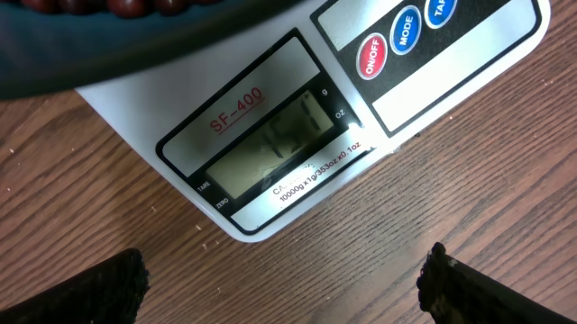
<question>vertical offset of the blue bowl @ (65, 50) from the tool axis in the gripper's own frame?
A: up 2.5 in
B: down 2.5 in</question>
<answer>A: up 2.5 in</answer>
<question>vertical offset of the scale @ (265, 117) from the tool axis in the gripper's own frame?
A: up 1.5 in
B: down 1.5 in</question>
<answer>A: up 1.5 in</answer>
<question>Teleop check — nudging the hand 3 in forward, would it still be short of the blue bowl @ (65, 50)?
A: Yes
B: No</question>
<answer>B: No</answer>
<question>What's the approach distance from the fingertips to the scale @ (265, 117)?
A: 1.4 in
B: 2.9 in</question>
<answer>A: 1.4 in</answer>
<question>Could you work out how far sideways the hand must move to line up with the scale @ (265, 117)?</question>
<answer>left 0.3 in</answer>
<question>Sideways adjustment for the blue bowl @ (65, 50)?
A: right 3.1 in
B: left 3.1 in</question>
<answer>B: left 3.1 in</answer>
